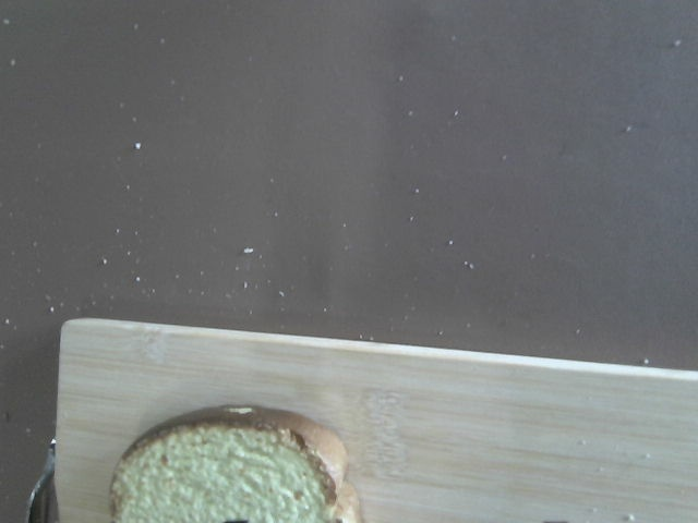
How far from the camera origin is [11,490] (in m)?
0.28

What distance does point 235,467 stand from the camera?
0.21 m

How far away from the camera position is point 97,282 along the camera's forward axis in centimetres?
26.4

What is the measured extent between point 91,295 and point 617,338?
0.26 meters

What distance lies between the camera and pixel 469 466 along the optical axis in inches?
8.30

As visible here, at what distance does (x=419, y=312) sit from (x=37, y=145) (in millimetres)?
223

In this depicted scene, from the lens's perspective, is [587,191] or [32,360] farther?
[32,360]

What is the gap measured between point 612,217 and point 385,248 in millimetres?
98

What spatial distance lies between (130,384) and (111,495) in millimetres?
49

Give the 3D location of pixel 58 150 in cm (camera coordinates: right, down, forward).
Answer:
(-15.6, -5.8, 27.0)

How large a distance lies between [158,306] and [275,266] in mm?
66

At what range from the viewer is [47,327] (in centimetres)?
27.1

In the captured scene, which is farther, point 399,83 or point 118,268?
point 118,268

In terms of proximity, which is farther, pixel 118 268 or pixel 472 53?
pixel 118 268

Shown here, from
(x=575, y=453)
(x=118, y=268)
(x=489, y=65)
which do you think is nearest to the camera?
(x=575, y=453)

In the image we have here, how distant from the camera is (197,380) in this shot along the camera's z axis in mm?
235

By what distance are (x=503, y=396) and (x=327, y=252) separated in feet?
0.33

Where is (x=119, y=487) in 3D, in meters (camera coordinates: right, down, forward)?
(-0.100, 0.098, 0.217)

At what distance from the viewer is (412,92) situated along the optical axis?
0.23 m

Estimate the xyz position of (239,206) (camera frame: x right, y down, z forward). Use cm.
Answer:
(-5.5, -2.6, 24.9)

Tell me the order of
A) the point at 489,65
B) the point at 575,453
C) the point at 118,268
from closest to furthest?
the point at 575,453 < the point at 489,65 < the point at 118,268

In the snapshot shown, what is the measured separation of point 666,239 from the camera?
210 mm

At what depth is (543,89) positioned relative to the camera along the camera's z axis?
22.0cm
